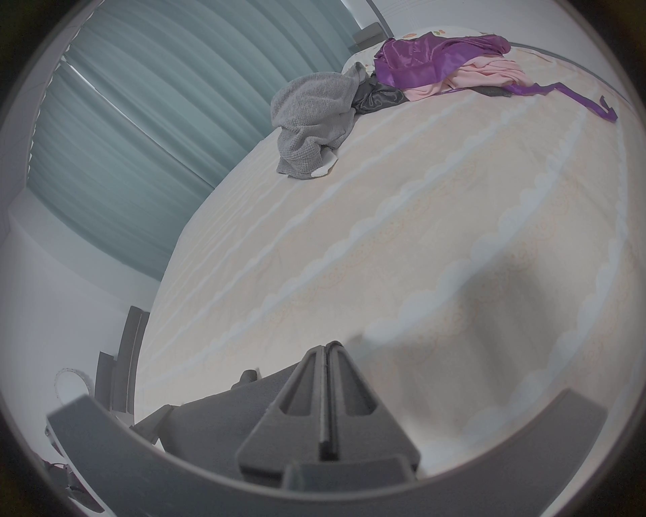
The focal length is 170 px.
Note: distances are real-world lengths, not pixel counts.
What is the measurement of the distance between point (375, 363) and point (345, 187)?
0.553 ft

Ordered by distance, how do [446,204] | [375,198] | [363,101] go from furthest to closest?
[363,101] → [375,198] → [446,204]

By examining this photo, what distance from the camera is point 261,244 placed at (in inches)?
8.96

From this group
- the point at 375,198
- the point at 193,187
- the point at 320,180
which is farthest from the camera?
the point at 193,187

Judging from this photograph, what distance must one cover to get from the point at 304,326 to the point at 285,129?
10.99 inches

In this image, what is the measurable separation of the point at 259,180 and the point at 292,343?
0.398 m

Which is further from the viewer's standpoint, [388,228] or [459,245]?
[388,228]

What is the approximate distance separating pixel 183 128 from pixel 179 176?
0.398 meters

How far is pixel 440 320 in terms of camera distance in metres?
0.083

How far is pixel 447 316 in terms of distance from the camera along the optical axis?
8.1 cm

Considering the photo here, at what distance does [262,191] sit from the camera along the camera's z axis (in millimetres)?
336

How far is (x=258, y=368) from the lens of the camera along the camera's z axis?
0.135 metres

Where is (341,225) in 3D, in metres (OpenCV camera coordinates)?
(0.017, -0.032, 0.160)

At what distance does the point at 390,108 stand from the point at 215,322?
1.439ft

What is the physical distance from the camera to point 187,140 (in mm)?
942

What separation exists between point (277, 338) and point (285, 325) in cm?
1.4

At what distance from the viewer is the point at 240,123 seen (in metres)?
1.003

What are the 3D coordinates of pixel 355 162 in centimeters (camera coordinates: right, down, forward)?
(4.1, -12.2, 20.0)

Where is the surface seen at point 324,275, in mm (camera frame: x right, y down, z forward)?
(1, 14, 144)

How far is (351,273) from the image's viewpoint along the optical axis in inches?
5.11

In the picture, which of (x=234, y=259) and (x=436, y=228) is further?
(x=234, y=259)

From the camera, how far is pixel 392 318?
0.098 meters

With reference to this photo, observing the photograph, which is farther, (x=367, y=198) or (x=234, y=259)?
(x=234, y=259)
